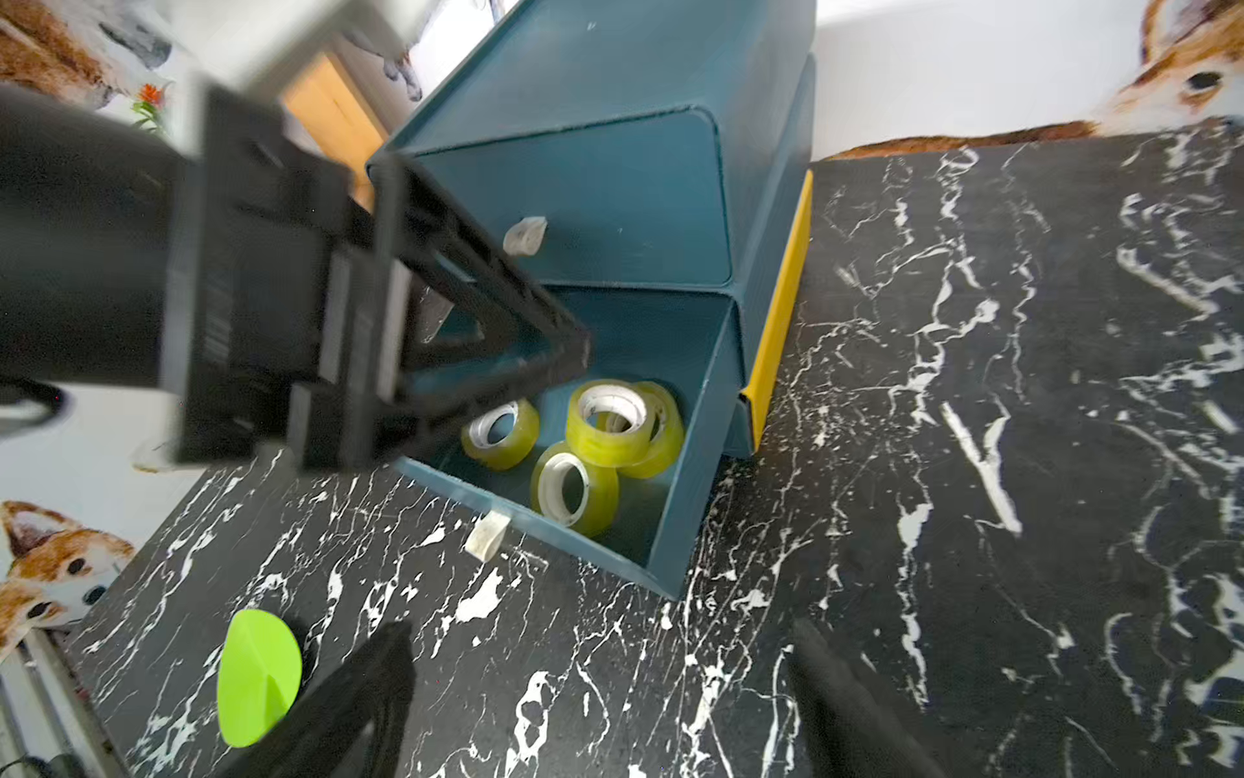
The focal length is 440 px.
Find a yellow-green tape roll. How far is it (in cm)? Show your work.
Location: (507, 452)
Opposite edges: (469, 455), (539, 419)
Size in the image = sqrt((539 - 469)^2 + (455 - 419)^2) = 79 px
Actual size ≈ 4.9 cm
Depth = focal length * actual size / size in the image = 440 * 4.9 / 79 = 27.3 cm
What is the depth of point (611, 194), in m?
0.178
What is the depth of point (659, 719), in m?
0.245
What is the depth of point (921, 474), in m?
0.264
